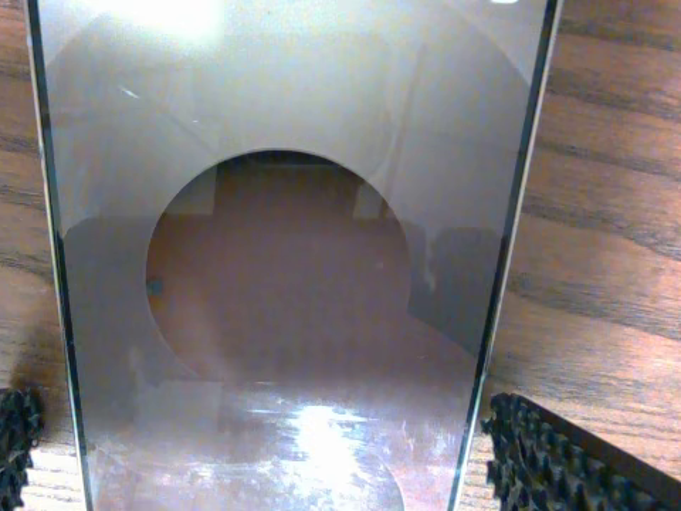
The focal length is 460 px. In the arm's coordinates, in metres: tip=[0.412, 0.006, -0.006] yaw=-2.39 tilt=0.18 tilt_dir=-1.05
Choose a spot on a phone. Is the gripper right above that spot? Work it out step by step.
Phone: pixel (287, 139)
Spot straight below the gripper: (268, 418)
Gap right in the image ≈ 0.003 m
Gap up in the image ≈ 0.056 m
Image right, in the arm's axes = (cos(yaw), sin(yaw)) = (cos(-2.39), sin(-2.39)) = (-0.731, -0.683)
Image up, in the arm's axes = (-sin(yaw), cos(yaw)) = (0.683, -0.731)
Move = gap right × image right + gap up × image up = 0.003 × (-0.731, -0.683) + 0.056 × (0.683, -0.731) = (0.036, -0.043) m
New position = tip + move = (0.412, 0.006) + (0.036, -0.043) = (0.448, -0.037) m
Length of the move = √(0.036² + (-0.043)²) = 0.056 m
Lined up (within 0.02 m)? 0.056 ≥ 0.02, so no
